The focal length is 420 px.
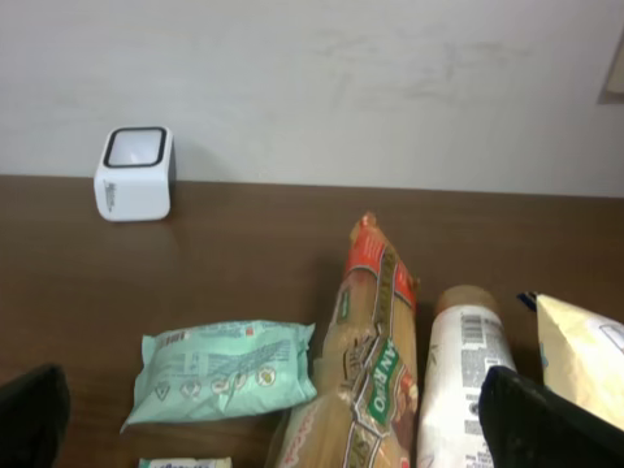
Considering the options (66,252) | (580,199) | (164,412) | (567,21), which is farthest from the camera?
(580,199)

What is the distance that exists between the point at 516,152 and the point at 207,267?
1.459ft

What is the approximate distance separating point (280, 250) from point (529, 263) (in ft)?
0.870

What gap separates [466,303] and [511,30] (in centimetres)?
37.9

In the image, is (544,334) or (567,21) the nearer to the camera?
(544,334)

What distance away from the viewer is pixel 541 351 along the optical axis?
257 millimetres

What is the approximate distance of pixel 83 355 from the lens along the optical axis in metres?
0.319

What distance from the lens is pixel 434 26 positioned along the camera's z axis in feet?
1.721

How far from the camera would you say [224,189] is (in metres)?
0.608

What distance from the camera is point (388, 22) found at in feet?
1.718

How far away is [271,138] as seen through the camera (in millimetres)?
599

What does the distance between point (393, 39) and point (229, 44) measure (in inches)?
8.19

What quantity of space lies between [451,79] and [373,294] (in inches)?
14.50

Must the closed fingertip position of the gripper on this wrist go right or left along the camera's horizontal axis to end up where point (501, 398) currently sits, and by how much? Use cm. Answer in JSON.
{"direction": "right", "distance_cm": 4.8}

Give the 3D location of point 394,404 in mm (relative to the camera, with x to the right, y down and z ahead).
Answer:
(46, 97, 243)

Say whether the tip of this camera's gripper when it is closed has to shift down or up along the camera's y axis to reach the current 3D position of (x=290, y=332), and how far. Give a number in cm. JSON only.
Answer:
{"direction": "down", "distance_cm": 3.3}

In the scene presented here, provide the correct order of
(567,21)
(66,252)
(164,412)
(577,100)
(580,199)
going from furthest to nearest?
(580,199) > (577,100) > (567,21) > (66,252) > (164,412)

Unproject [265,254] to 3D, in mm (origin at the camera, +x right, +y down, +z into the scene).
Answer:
(-52, 22, 461)

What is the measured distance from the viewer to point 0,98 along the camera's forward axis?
1.900 feet

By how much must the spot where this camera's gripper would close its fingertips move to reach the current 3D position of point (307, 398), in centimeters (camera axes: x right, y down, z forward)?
(0.6, 6.4, 15.8)

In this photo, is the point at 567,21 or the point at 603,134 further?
the point at 603,134

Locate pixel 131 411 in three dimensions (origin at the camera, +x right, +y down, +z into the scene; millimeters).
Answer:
(-117, 115, 262)

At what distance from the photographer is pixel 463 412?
25.1cm

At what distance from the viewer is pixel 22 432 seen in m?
0.075

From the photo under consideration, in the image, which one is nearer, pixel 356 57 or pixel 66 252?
pixel 66 252

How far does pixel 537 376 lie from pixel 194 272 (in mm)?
311

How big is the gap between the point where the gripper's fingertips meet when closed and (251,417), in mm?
209
